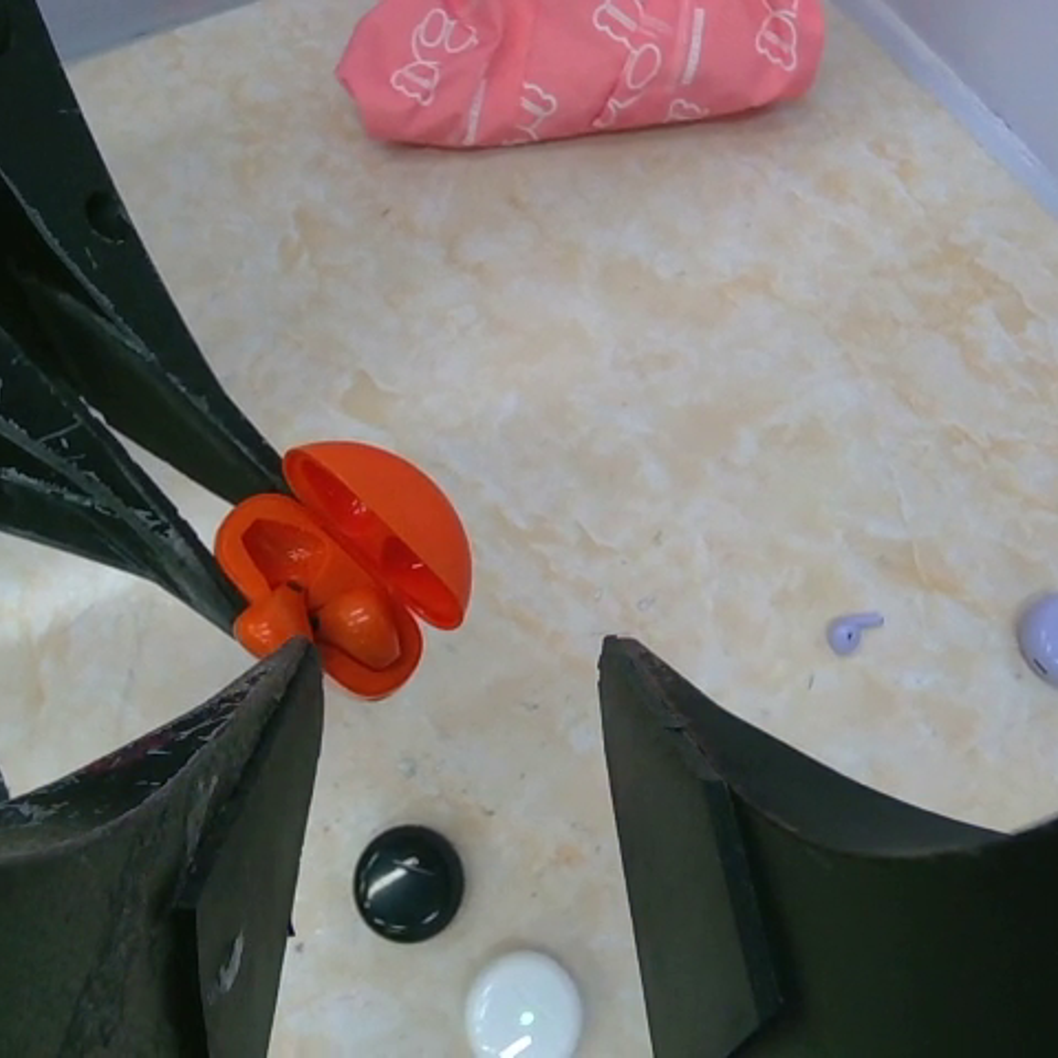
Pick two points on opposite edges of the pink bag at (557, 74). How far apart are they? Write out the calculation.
Actual size ≈ 29.6 cm
Endpoints: (338, 74), (814, 74)
Apparent size = 814 - 338 = 476 px
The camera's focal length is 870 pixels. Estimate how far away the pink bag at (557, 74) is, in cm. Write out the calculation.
Distance = focal length × actual size / apparent size = 870 × 29.6 / 476 = 54.1 cm
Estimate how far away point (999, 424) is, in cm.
50.0
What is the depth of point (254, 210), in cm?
53.0
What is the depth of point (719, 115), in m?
0.562
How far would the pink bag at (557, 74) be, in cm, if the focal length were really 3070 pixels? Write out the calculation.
Distance = focal length × actual size / apparent size = 3070 × 29.6 / 476 = 190.9 cm
